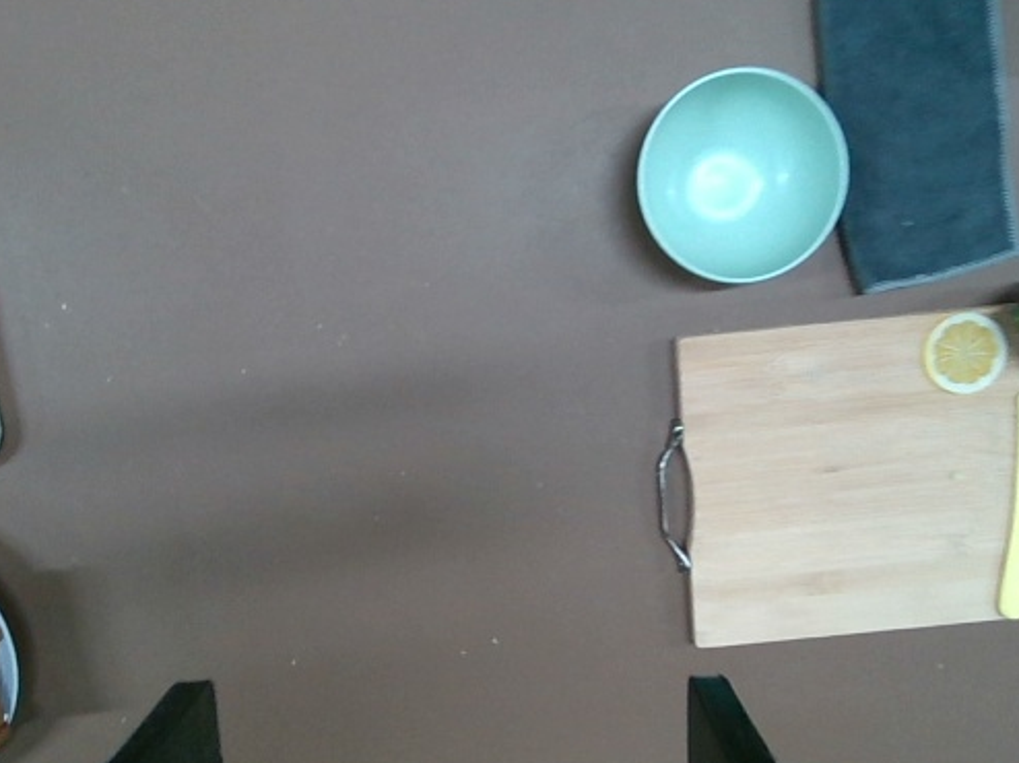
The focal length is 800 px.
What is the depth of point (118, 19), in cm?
53.8
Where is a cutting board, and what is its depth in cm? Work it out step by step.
Pixel: (875, 471)
Endpoints: (896, 318), (925, 626)
Size in pixels = √((925 − 896)² + (626 − 318)²) = 309 px
True size ≈ 23.6 cm
Distance = focal length × true size ÷ size in pixels = 800 × 23.6 ÷ 309 = 61.1 cm
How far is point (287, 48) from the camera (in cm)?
54.1
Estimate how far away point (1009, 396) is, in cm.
57.3
